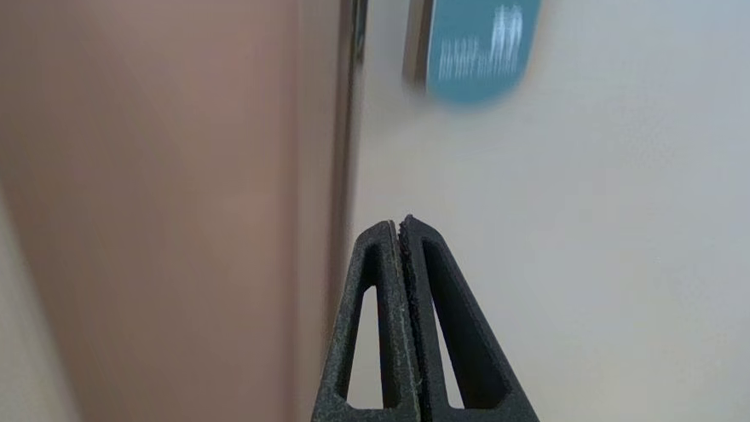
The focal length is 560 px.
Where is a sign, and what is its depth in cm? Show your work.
Location: (482, 31)
Edge pixels: (408, 16), (536, 31)
Apparent span = √((536 − 408)² + (31 − 16)²) = 129 px
Real span ≈ 9.8 cm
Distance = focal length × real span ÷ apparent span = 560 × 9.8 ÷ 129 = 42.5 cm
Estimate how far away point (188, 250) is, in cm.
57.2
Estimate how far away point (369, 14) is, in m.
0.441
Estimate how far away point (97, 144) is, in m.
0.494
